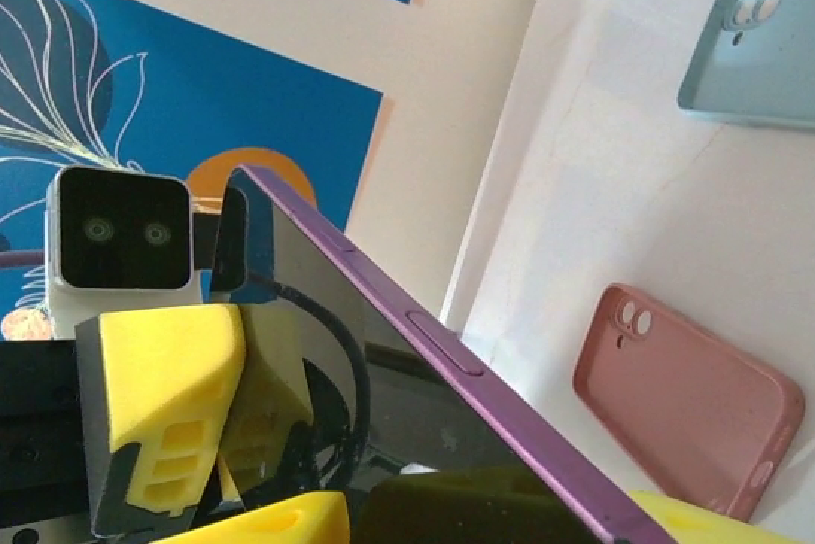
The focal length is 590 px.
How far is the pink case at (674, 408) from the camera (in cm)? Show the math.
True size ≈ 7.8 cm
Edge pixels: (640, 469), (717, 335)
Size in pixels = √((717 - 640)² + (469 - 335)²) = 155 px
Depth = focal length · true size / size in pixels = 590 · 7.8 / 155 = 29.7 cm
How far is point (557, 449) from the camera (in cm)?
6.6
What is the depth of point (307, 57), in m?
0.681
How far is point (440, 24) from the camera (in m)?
0.721
